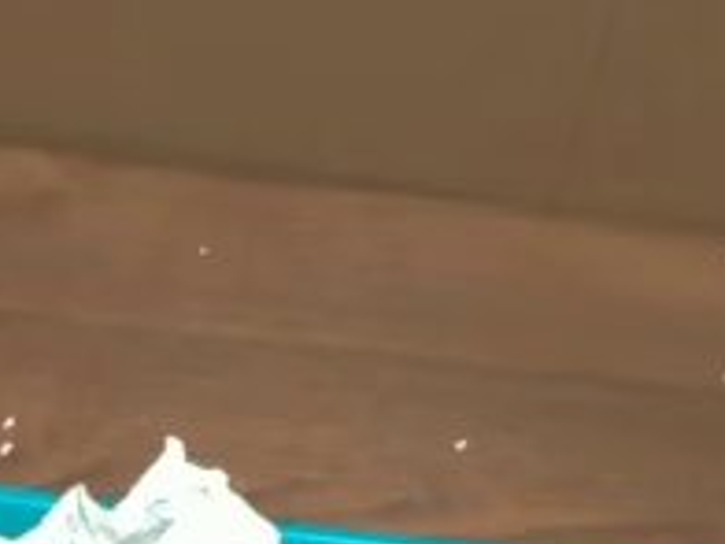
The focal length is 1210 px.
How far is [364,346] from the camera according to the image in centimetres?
48.9

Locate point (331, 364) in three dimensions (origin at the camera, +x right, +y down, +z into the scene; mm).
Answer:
(-14, 36, 473)

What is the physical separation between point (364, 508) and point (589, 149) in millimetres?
301

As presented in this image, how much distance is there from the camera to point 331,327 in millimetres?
500

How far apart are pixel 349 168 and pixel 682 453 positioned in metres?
0.237

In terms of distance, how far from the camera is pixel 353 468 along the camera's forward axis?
41.6 cm

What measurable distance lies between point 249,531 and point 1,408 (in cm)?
15.8

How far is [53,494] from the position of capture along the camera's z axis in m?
0.370

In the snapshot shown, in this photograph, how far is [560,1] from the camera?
23.61 inches

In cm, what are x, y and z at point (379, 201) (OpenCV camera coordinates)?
(0.6, -3.5, 62.1)

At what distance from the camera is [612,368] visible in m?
0.514

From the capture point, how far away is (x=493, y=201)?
64.6 cm

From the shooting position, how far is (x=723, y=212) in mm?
664

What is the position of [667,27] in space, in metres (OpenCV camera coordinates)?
(0.143, -0.117, 0.612)

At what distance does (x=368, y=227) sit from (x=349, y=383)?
14.2cm

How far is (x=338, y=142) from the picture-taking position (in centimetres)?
62.1
